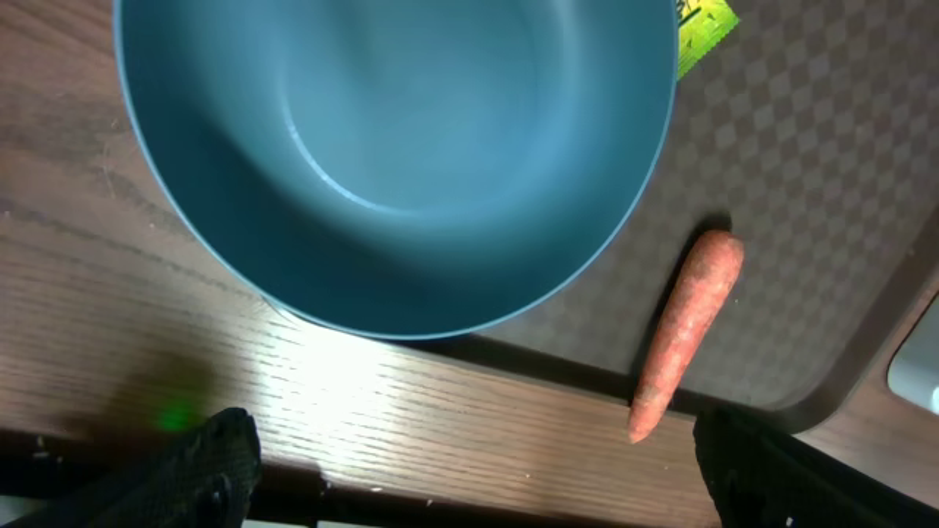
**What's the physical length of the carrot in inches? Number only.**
5.0

